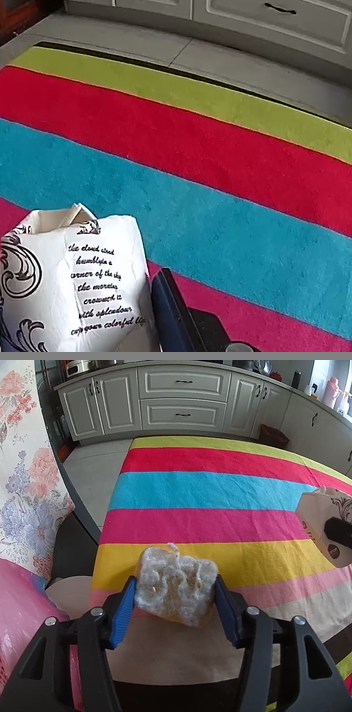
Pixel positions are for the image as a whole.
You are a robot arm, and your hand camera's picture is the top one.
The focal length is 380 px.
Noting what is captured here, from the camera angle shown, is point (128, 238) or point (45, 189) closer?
point (128, 238)

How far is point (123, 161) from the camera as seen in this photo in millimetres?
252

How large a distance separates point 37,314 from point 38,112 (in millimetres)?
223

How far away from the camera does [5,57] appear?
1521 millimetres

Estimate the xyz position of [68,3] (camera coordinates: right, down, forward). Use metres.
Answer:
(-0.518, -0.910, 1.771)

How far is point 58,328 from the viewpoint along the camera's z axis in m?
0.09

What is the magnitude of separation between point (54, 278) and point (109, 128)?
189 mm

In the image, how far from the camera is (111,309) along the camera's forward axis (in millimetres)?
101

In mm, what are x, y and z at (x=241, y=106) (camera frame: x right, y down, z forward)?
(55, -56, 301)

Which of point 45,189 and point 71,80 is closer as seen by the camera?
point 45,189

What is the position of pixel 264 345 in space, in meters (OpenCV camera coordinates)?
(0.048, 0.083, 0.173)

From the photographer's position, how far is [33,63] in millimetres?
334

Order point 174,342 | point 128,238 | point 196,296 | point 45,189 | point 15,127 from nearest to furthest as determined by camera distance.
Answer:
point 174,342 → point 128,238 → point 196,296 → point 45,189 → point 15,127

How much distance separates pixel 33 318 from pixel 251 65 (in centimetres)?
157.3

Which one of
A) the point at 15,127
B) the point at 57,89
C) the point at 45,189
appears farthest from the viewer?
the point at 57,89

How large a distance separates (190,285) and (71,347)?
109 mm

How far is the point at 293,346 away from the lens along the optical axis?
0.17 meters

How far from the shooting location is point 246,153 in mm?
265

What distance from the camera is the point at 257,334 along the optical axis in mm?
177

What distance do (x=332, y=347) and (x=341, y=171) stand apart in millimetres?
131

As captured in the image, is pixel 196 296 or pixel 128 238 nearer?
pixel 128 238

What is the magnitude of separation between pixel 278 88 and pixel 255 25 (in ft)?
0.92

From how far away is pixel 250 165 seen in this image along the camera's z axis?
25.7 centimetres
